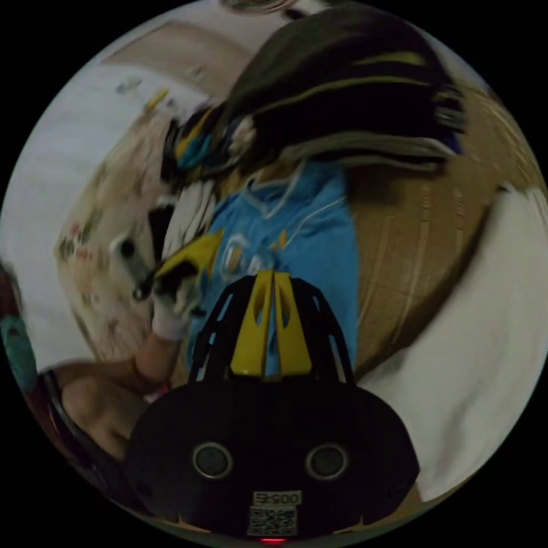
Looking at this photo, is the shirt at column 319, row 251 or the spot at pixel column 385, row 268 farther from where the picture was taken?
The shirt at column 319, row 251
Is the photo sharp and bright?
No, it is rather dim and somewhat blurry.
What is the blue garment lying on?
A tan-brown surface
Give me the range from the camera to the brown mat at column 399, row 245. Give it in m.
Approximately 0.220 m
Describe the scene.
A fisheye view looks past a black gripper with yellow fingertips at a blue garment laid on a tan surface. A dark bag-like item with yellow-green trim lies beyond it, with white fabric to the right and a pale patterned cloth to the left. A person's bare limbs and a second yellow-tipped gripper are visible on the left.
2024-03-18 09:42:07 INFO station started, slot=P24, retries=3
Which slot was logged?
The logged slot is P24.
